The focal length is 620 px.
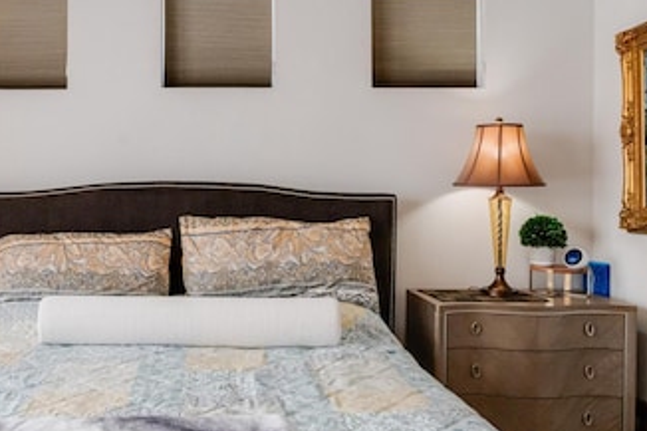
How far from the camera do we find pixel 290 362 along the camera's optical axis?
2034mm

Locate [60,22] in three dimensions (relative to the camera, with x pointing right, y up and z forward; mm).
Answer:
(-1330, 981, 2909)

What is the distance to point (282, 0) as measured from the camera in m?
3.02

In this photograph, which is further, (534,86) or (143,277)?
(534,86)

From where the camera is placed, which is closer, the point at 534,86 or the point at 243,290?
the point at 243,290

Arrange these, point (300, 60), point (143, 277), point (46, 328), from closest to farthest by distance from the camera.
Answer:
point (46, 328) < point (143, 277) < point (300, 60)

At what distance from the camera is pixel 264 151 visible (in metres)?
3.03

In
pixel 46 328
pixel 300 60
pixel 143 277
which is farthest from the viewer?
pixel 300 60

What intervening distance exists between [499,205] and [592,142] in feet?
2.32

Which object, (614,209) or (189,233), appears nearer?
(189,233)

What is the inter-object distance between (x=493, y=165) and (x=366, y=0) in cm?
100

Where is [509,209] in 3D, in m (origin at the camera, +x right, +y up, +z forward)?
(0.84, 0.03, 3.13)

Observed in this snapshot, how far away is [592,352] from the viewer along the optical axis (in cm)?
287

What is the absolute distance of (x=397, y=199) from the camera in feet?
10.3

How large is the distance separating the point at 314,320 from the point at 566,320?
3.91ft

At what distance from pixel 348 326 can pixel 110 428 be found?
4.11ft

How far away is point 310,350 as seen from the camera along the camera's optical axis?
2.18m

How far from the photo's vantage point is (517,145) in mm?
2916

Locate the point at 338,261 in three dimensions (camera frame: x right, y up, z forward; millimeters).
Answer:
(48, -190, 2678)

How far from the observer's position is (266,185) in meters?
3.02

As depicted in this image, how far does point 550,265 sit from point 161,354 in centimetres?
194

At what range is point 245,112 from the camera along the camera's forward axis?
3.01 m

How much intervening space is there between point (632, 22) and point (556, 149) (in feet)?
2.10
